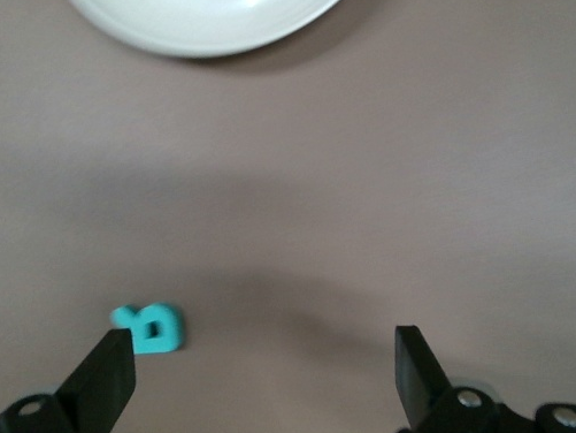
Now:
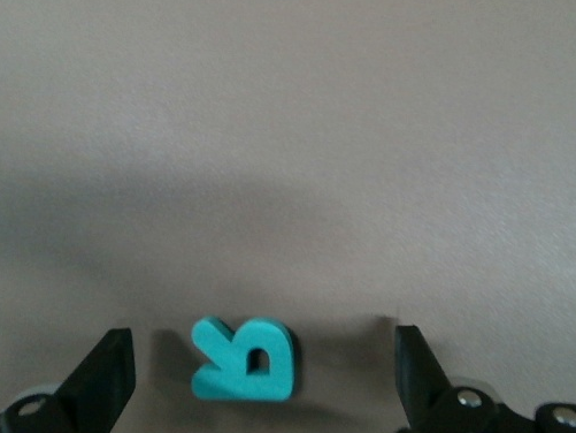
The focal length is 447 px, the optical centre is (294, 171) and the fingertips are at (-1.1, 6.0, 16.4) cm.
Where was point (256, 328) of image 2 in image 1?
[153, 309]
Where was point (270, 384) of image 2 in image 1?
[162, 343]
